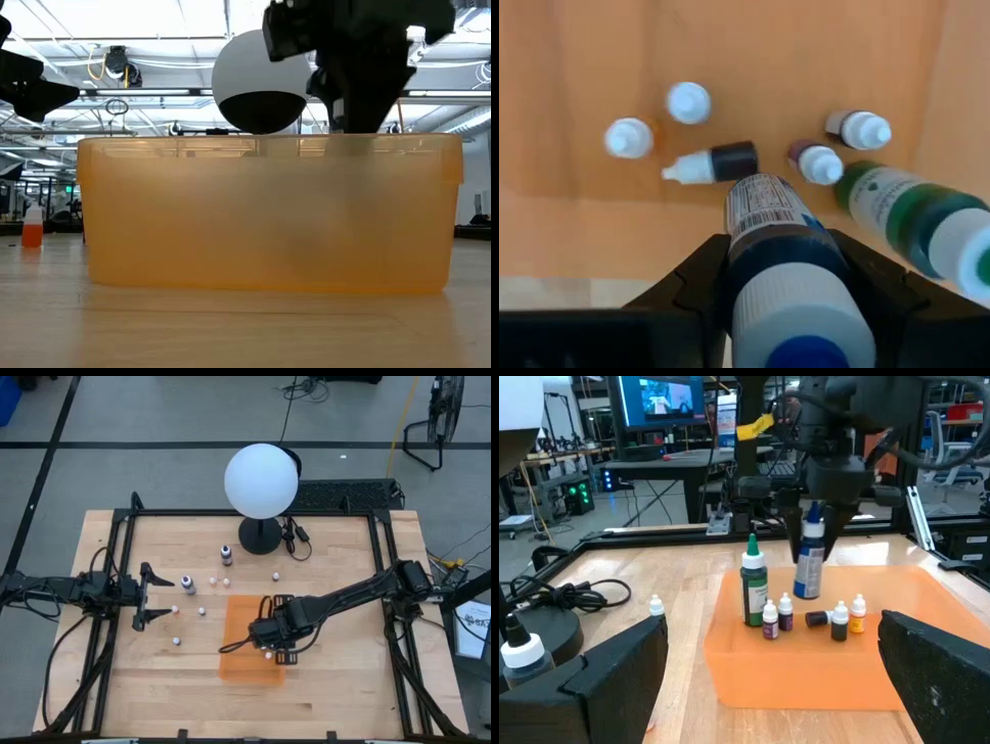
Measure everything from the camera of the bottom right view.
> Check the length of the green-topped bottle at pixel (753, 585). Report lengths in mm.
around 120 mm
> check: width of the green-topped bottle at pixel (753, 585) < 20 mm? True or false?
false
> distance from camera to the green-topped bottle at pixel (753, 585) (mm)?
around 408 mm
